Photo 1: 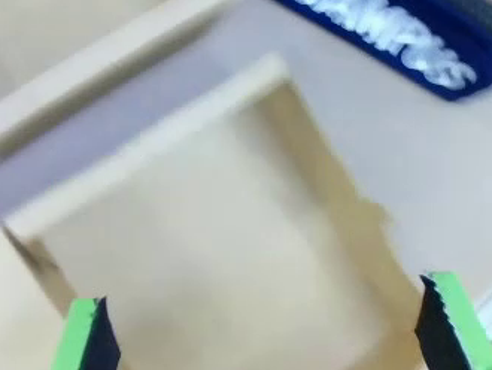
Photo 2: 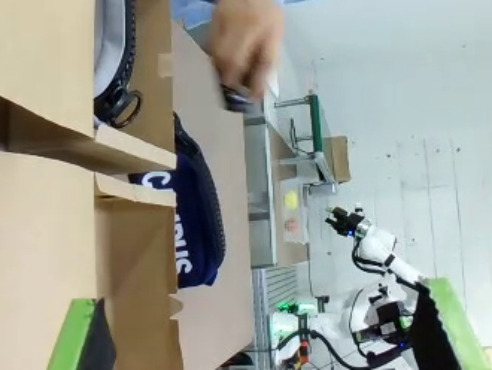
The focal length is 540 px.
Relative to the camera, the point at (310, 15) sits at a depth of 125.8 in.
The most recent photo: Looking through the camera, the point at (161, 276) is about 22.8 in away.
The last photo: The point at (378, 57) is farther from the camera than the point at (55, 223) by 130.2 in.
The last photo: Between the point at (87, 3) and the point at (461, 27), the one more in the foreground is the point at (87, 3).
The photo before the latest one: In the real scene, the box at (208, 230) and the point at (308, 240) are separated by 3.0 in, point to point.
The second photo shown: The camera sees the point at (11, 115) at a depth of 16.8 in.
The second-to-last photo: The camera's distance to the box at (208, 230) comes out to 15.0 in.
